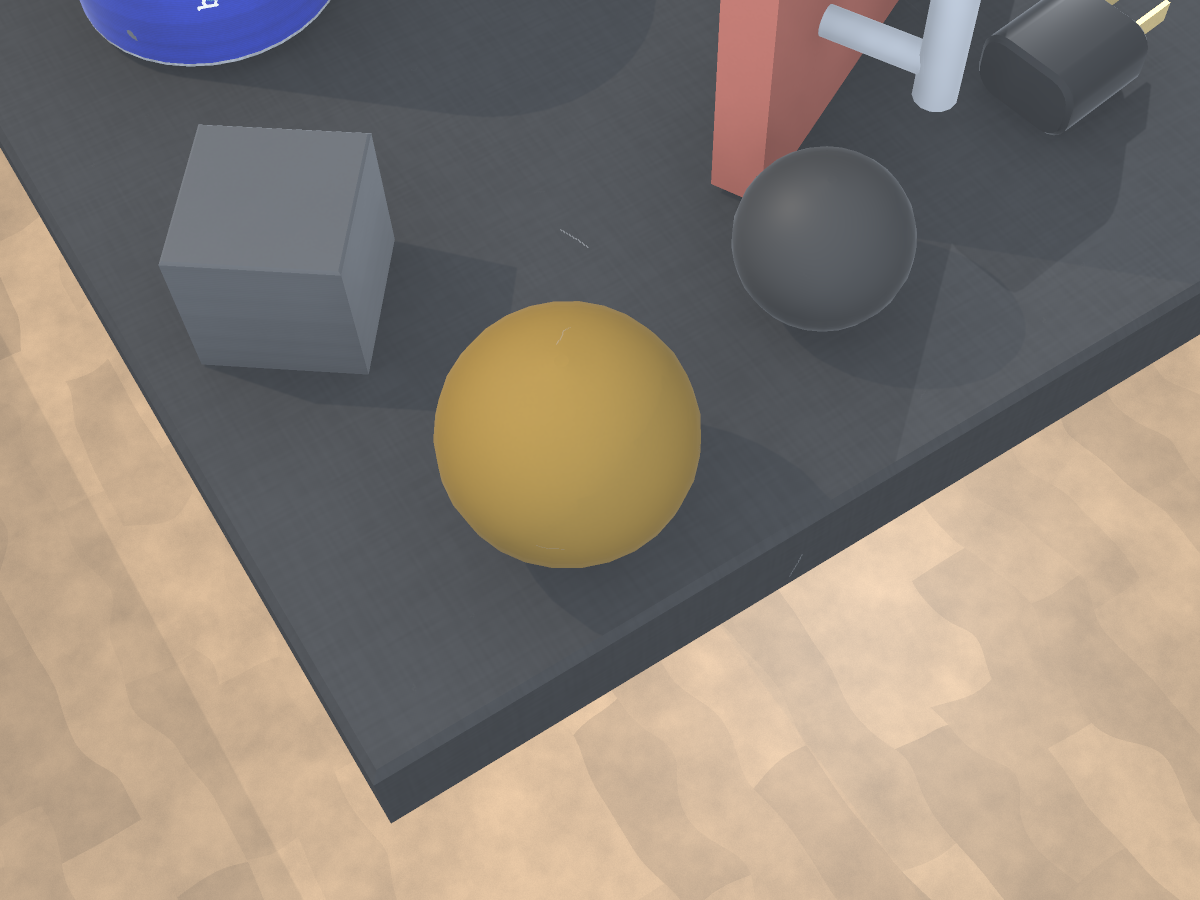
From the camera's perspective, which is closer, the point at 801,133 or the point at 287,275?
the point at 287,275

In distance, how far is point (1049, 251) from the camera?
1.302ft

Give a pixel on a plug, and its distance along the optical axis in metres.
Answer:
(1065,59), 0.402 metres

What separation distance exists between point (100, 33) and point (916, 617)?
1000mm

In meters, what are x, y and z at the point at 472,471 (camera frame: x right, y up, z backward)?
(-0.026, -0.004, -0.321)

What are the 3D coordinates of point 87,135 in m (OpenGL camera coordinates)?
(-0.136, 0.083, -0.425)

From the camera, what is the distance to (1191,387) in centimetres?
142.6

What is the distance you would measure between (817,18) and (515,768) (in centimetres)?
96.3

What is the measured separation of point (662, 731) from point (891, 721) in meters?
0.183

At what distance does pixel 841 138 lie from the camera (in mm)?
417

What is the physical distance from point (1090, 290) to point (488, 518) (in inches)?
6.52

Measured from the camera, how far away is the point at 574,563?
1.087 ft

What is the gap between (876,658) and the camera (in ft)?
4.274

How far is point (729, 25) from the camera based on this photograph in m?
0.358

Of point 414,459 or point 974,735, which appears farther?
point 974,735

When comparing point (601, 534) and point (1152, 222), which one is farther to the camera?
point (1152, 222)

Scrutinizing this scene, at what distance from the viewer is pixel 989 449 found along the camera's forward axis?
392mm

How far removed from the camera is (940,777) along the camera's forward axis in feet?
4.103

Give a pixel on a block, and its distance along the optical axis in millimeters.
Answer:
[280,248], 352 millimeters
